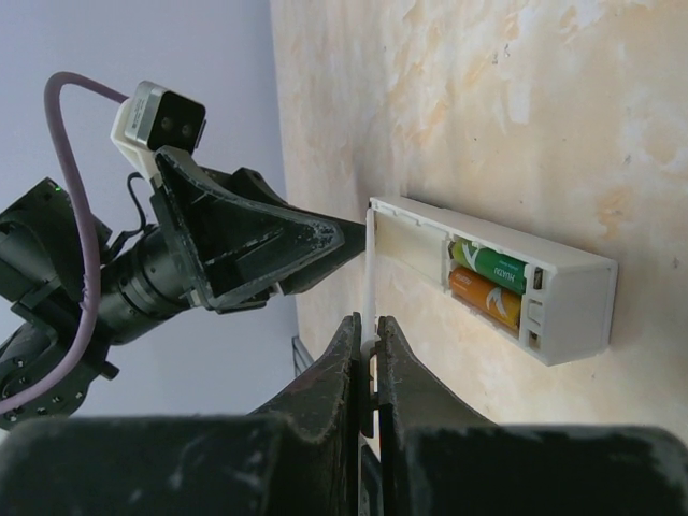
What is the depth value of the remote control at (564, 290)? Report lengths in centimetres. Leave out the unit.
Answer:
12.0
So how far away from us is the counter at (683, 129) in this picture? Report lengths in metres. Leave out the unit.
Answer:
0.101
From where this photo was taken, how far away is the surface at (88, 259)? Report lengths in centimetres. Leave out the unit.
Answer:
31.4
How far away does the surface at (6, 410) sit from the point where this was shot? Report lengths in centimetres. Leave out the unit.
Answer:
31.5
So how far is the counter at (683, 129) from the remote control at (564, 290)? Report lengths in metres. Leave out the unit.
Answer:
0.047
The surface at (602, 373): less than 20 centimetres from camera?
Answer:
Yes
